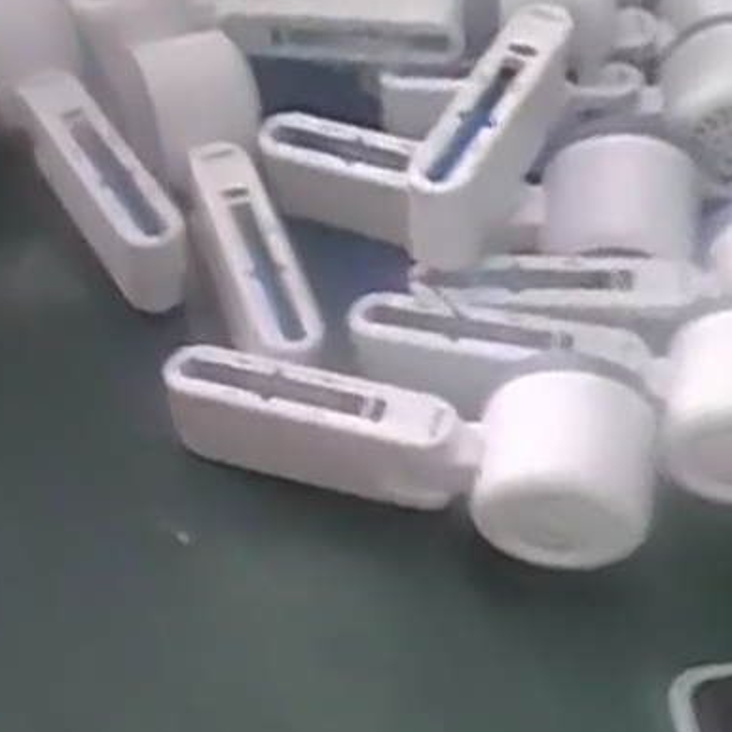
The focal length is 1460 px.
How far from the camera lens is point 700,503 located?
0.498 metres

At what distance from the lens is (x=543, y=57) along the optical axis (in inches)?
20.44

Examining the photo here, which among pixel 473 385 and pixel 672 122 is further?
pixel 672 122

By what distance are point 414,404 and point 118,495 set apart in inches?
4.58

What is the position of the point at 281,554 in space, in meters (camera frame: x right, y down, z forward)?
(-0.029, 0.065, 0.502)

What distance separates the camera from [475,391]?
499mm

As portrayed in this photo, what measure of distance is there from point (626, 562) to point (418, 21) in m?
0.224

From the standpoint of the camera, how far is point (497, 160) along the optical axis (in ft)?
1.748

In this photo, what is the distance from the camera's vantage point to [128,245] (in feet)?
1.764

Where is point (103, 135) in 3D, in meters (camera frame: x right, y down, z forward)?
(-0.096, -0.084, 0.542)

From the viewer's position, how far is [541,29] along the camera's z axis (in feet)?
1.722

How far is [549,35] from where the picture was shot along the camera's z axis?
52.3 centimetres

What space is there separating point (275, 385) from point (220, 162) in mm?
99

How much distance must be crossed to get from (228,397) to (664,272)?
6.25 inches

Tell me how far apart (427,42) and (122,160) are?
0.125 metres

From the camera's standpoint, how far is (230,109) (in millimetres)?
557

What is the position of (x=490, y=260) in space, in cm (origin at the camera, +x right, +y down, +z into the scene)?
(4.4, -3.7, 52.6)

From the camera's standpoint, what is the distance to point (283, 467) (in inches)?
19.94

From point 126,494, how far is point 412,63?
0.199 m

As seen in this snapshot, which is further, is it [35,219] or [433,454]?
[35,219]

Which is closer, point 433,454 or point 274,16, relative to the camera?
point 433,454
